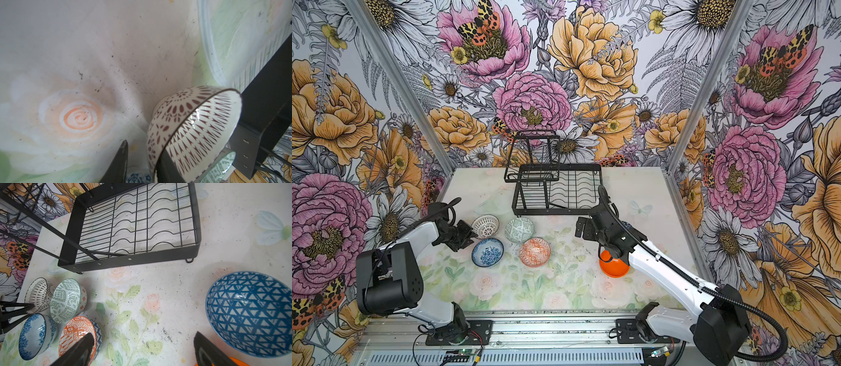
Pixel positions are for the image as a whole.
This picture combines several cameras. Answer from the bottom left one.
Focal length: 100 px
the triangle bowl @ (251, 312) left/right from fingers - right by 20.0 cm
